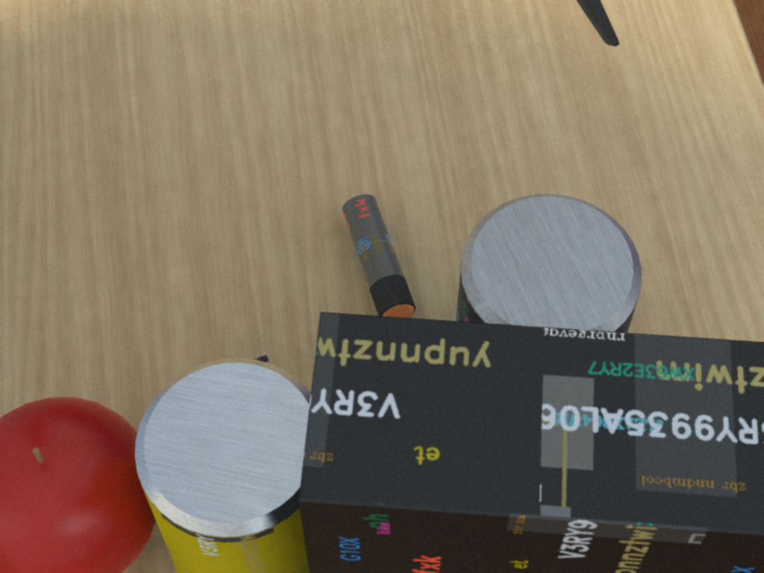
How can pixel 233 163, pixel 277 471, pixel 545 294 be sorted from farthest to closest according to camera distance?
pixel 233 163 > pixel 545 294 > pixel 277 471

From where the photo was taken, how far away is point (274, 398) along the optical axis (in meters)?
0.550

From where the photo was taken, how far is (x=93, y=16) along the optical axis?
78.6 cm

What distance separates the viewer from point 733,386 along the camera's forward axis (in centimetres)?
43.9

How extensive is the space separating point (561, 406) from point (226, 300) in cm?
29.4

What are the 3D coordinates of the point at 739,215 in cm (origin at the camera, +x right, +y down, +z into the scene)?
(18.1, -3.6, 72.0)

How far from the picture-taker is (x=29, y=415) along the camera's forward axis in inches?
23.18

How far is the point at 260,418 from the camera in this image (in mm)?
546

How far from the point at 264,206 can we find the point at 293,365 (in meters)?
0.092

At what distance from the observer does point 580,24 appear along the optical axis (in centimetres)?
78.2

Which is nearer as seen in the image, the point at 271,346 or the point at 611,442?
the point at 611,442

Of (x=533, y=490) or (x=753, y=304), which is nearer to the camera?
(x=533, y=490)

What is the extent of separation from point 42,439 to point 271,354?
137 millimetres

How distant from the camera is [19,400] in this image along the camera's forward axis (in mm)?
671

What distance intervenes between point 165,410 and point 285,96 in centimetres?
26.0

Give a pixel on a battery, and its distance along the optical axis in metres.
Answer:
(377, 257), 0.688 metres

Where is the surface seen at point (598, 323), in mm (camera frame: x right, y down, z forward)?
(86, 15, 566)

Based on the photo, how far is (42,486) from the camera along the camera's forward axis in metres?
0.568
